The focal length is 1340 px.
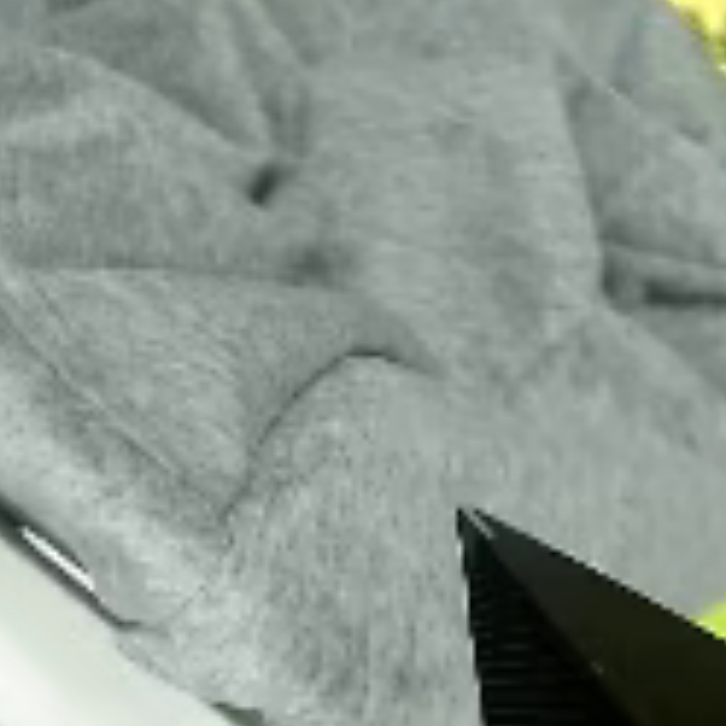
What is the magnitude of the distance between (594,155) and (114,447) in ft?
0.804

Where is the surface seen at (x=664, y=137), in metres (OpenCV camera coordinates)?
(0.094, -0.071, 0.445)

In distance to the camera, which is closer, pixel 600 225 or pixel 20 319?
pixel 20 319

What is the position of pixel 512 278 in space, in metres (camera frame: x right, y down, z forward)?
(0.043, -0.025, 0.400)

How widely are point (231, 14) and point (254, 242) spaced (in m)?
0.108

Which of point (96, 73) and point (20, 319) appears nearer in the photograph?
point (20, 319)

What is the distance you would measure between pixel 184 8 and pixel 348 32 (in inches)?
2.30

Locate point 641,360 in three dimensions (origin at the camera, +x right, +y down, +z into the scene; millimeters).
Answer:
(79, -1, 402)

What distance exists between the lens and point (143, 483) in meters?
0.249

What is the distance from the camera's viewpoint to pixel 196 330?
28.1cm

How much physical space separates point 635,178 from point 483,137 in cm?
5.1

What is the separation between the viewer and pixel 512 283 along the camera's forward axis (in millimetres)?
399

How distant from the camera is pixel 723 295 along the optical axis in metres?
0.438

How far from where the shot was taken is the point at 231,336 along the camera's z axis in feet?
0.945

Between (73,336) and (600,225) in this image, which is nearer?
(73,336)

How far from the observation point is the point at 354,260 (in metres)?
0.399

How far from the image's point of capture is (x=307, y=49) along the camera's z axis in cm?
46.5

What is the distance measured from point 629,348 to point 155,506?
0.194 meters

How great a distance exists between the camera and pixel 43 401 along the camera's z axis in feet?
0.786

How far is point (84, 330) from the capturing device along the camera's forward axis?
0.839 feet
